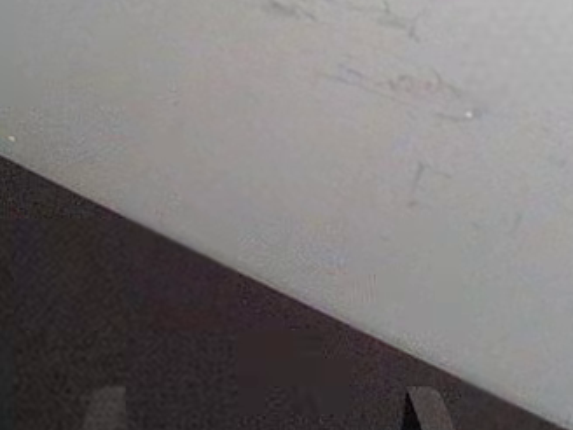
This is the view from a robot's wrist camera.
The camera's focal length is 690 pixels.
[request] What's the depth to the point at (329, 128)? Use centimeters. Just the number.
[reply] 41.0
[request] Determine whether the point at (91, 9) is located at a distance greater than 60 cm from the camera.
[reply] no
[request] camera to the point at (282, 88) distance pls
Use centimeters. Just the number.
[reply] 40.6
[request] How far apart are the point at (207, 359) and the point at (343, 313) in real space, point to point? Use centimeters. Just the number.
[reply] 11.8
[request] What's the camera depth reading for the point at (207, 359)? Use centimeters. Just the number.
[reply] 37.0
